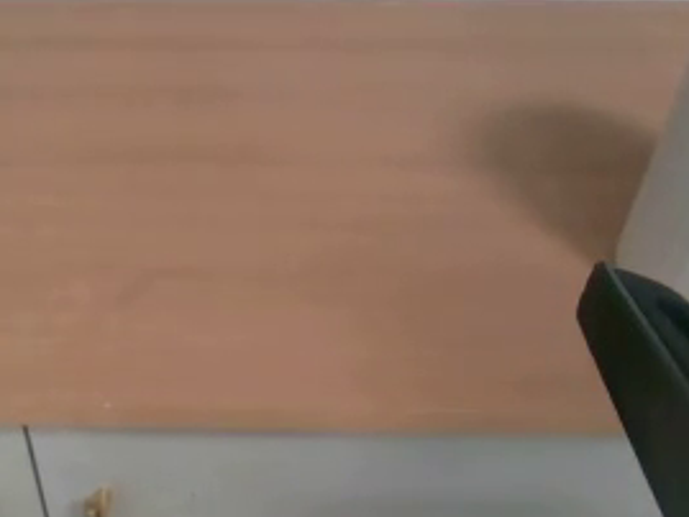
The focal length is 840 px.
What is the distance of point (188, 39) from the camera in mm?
781

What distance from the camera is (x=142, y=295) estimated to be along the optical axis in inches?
18.89

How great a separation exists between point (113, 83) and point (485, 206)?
32.9 cm

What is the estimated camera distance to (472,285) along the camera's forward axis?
1.701ft

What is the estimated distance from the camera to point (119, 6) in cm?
83.3

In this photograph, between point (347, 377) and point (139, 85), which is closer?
point (347, 377)

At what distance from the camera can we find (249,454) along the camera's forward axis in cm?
43.9

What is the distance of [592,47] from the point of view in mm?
834

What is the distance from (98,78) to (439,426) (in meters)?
0.445

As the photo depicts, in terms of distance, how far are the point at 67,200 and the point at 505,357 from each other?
0.303m

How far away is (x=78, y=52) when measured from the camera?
73.9 cm

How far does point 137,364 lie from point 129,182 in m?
0.184

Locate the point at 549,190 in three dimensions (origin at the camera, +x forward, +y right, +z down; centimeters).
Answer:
(61.6, 14.0, -4.6)

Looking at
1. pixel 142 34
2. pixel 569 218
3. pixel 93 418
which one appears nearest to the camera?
pixel 93 418

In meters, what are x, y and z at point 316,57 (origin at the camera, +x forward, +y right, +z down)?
(0.769, -0.029, -0.180)

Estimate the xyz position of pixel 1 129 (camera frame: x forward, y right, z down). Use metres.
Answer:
(0.621, -0.267, -0.101)

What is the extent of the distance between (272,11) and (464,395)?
0.535 metres

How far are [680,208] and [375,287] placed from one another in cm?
16.8

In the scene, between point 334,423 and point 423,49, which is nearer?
point 334,423

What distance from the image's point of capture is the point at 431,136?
2.177 ft

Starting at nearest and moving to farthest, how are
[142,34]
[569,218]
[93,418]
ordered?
[93,418] < [569,218] < [142,34]

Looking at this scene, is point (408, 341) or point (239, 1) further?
point (239, 1)

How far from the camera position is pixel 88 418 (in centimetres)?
40.1
